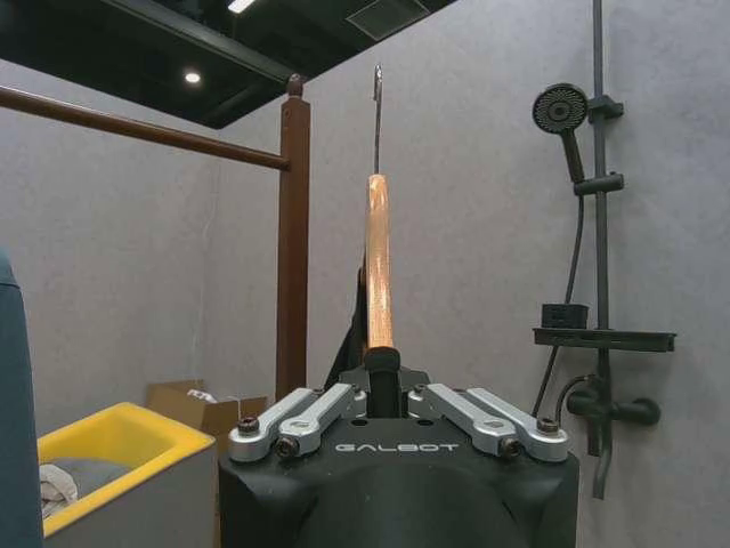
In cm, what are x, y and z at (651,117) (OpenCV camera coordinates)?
(68.5, -37.7, 104.2)

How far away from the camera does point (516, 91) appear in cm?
128.1

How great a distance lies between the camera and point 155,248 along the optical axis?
90.17 inches

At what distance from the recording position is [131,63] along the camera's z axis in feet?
13.16

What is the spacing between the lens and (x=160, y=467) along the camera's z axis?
1.35 metres

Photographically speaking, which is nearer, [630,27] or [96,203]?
[630,27]

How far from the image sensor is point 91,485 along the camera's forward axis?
152.1cm

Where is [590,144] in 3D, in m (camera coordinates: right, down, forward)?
(0.578, -0.334, 1.118)

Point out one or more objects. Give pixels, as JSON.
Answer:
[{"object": "hanger", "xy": [379, 263]}]

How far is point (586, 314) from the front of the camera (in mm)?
1058

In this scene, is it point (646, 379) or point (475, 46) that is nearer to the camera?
point (646, 379)

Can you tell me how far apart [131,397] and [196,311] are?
53.3 cm

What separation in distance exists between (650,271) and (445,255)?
56.1 cm

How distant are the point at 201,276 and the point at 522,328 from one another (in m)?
1.82

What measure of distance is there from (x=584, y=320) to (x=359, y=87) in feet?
3.97

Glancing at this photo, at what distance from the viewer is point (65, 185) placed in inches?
79.28

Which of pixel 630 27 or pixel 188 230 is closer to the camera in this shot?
pixel 630 27

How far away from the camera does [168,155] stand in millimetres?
2313
